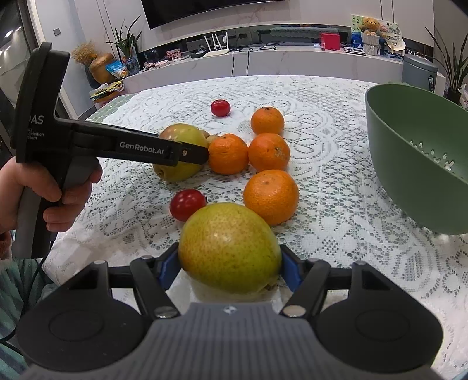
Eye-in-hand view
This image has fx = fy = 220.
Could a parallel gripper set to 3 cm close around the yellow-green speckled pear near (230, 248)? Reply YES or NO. NO
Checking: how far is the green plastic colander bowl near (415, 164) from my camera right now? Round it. I'd say 11 cm.
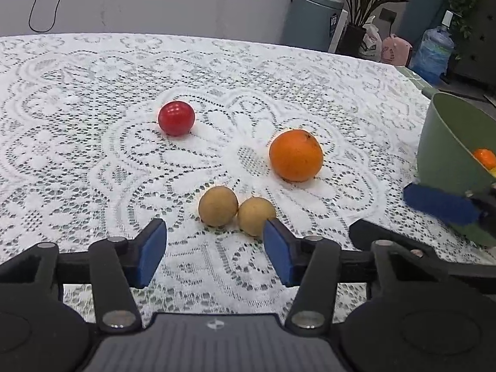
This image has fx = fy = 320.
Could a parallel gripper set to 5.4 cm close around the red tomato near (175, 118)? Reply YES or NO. YES
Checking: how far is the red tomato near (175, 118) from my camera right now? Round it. I'd say 27 cm.
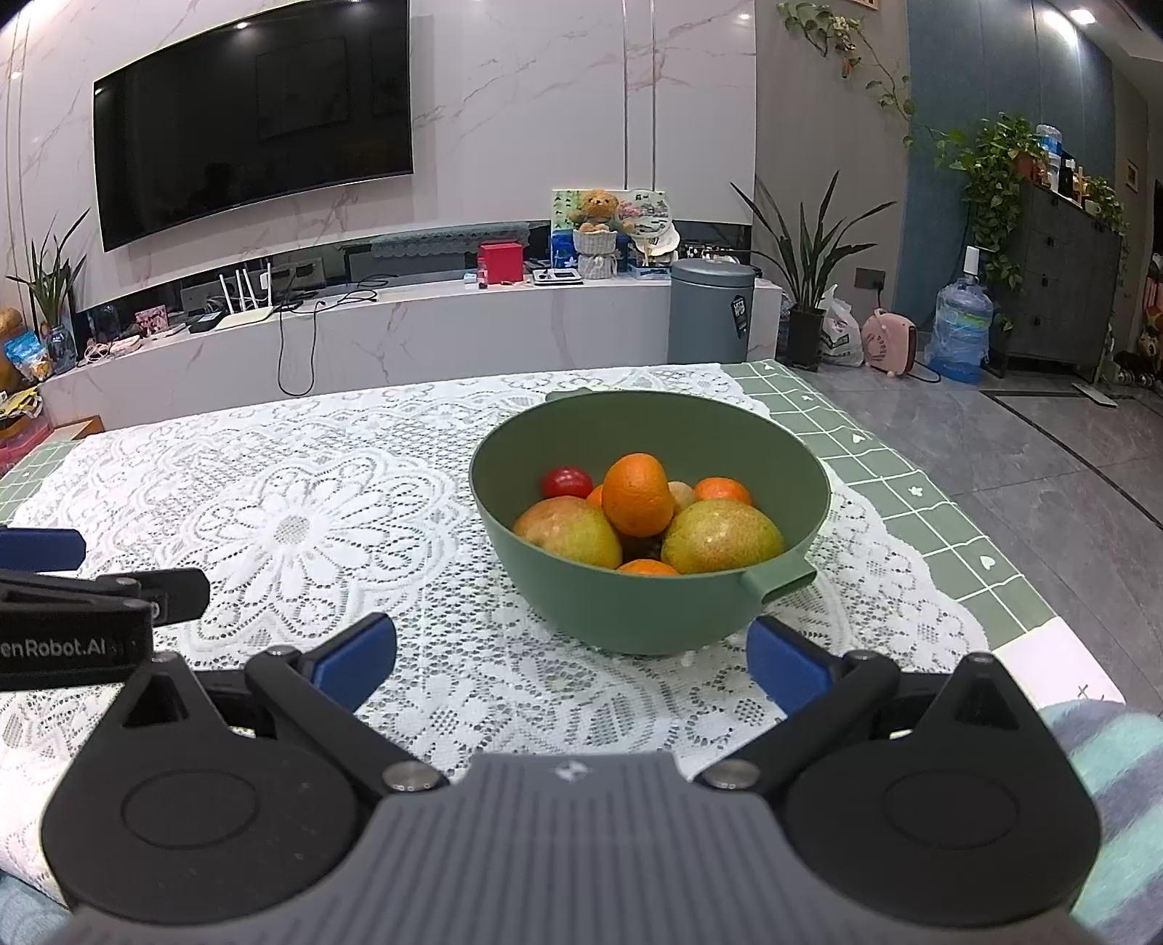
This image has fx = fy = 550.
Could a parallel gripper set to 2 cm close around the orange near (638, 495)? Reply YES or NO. NO
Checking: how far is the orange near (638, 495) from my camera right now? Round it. I'd say 29 cm.
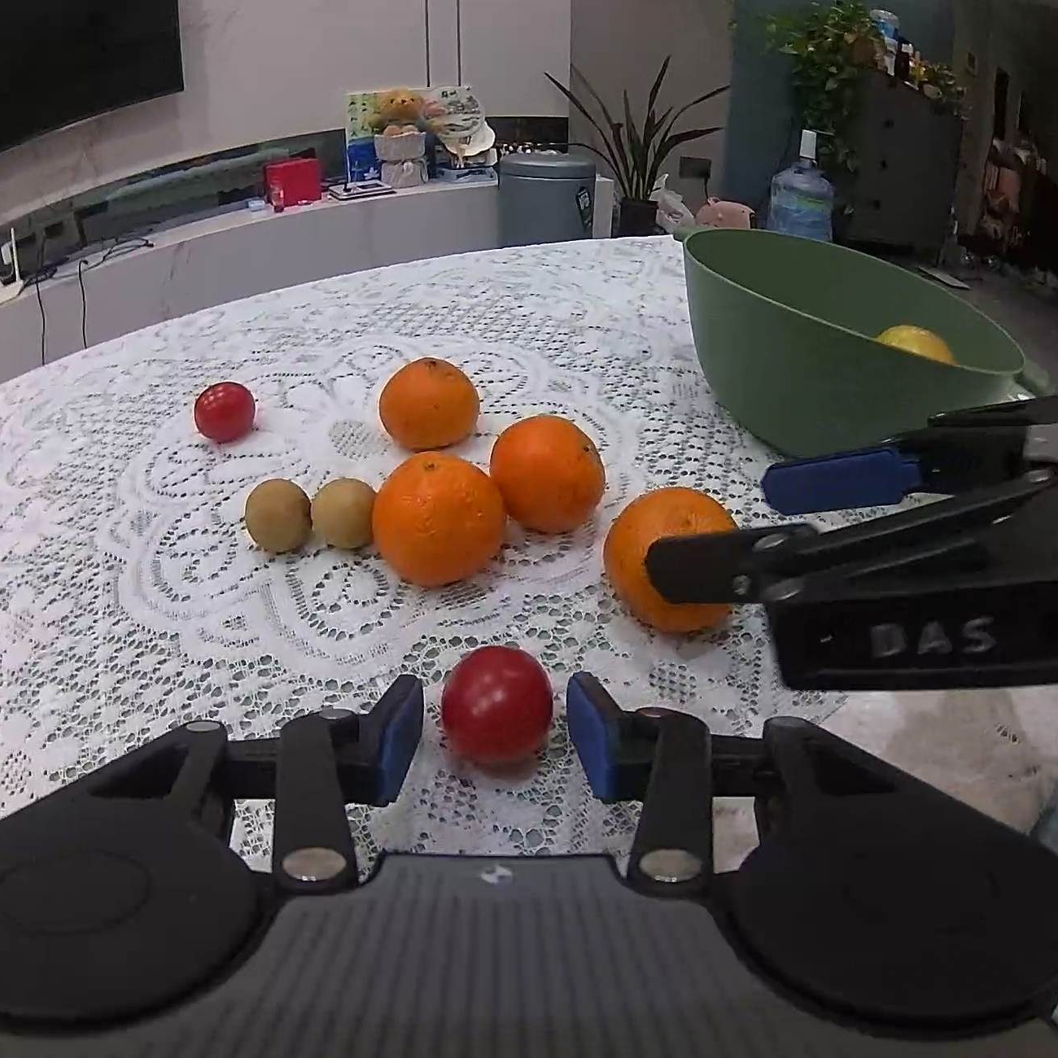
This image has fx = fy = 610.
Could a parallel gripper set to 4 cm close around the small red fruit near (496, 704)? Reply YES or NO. YES
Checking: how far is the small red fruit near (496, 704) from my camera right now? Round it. I'd say 15 cm.
